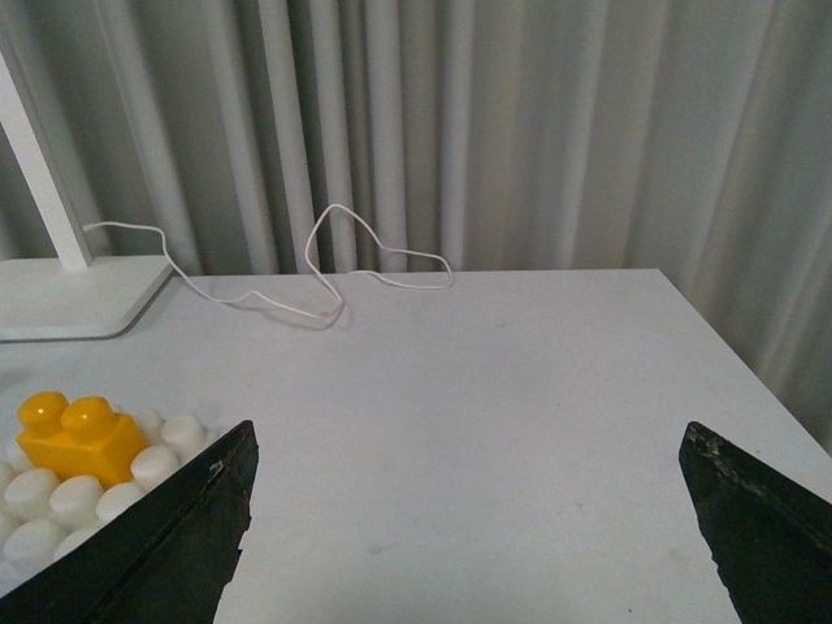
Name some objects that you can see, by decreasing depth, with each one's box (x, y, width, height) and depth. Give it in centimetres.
white stand: [0, 53, 172, 288]; 54.5 cm
yellow toy brick: [17, 391, 130, 97]; 30.4 cm

